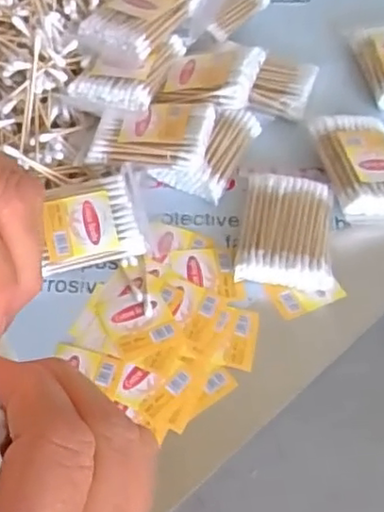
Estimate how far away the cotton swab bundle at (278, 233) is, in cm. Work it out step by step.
Edge pixels: (284, 175), (284, 286)
True size ~ 7.0 cm
Size in the image = 286 - 175 = 111 px
Focal length ~ 630 px
Depth = focal length * true size / size in the image = 630 * 7.0 / 111 = 39.7 cm
